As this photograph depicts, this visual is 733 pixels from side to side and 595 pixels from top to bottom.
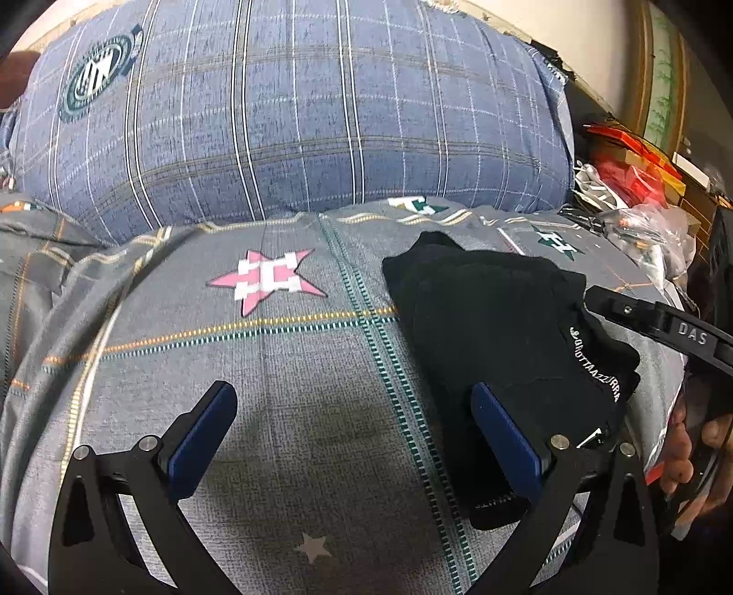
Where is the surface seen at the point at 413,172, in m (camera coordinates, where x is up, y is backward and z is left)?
(0.204, -0.411, -0.096)

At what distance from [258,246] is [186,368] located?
0.511 feet

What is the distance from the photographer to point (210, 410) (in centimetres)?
8.8

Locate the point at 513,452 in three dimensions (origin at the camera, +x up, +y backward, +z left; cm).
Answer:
(-4.8, -7.0, -5.1)

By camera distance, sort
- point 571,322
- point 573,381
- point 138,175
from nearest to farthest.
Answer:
point 573,381
point 571,322
point 138,175

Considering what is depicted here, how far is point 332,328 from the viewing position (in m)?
0.196

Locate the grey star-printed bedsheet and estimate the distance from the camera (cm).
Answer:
(275, 366), 16.9 cm

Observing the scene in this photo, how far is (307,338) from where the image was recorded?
0.615 feet

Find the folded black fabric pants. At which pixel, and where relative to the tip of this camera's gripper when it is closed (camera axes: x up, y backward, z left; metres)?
[495,330], offset (0.019, -0.008, -0.077)

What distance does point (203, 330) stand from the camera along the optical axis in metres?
0.187

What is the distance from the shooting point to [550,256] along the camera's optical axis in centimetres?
31.4

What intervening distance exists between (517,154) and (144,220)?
674mm

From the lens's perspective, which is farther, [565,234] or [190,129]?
[565,234]

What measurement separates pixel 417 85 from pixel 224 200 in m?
0.347

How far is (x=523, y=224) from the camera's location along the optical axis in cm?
39.0

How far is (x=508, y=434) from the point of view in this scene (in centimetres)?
7.6

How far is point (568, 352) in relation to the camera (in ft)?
0.427

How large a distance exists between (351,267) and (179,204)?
260mm

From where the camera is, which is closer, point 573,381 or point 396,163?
point 573,381
